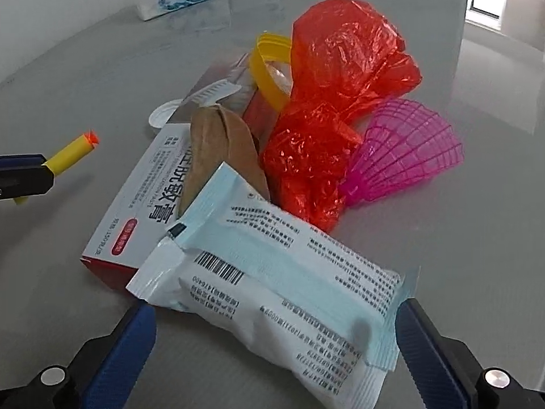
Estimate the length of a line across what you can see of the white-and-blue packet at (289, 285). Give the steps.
Physical size ≈ 5.7 cm
Edge pixels: (250, 350), (322, 233)
Apparent size = sqrt((322 - 250)^2 + (350 - 233)^2) = 137 px
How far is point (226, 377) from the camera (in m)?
0.15
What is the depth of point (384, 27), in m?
0.19
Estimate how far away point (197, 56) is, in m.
0.36
